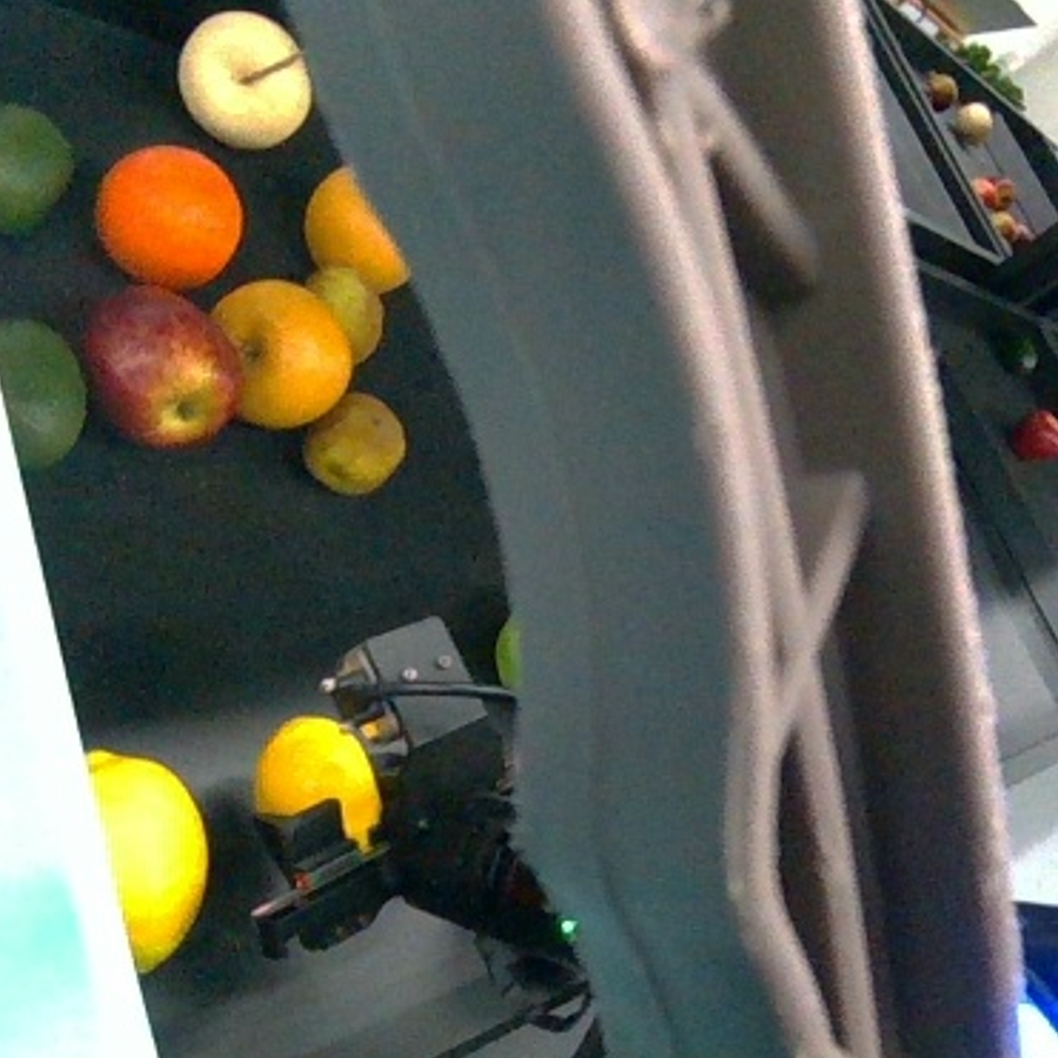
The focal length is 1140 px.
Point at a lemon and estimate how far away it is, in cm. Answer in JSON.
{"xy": [149, 817], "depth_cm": 44.3}
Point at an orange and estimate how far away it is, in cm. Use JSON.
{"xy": [169, 203], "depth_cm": 60.8}
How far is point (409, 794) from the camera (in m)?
0.463
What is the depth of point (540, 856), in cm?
6.7
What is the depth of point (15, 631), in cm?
19.1
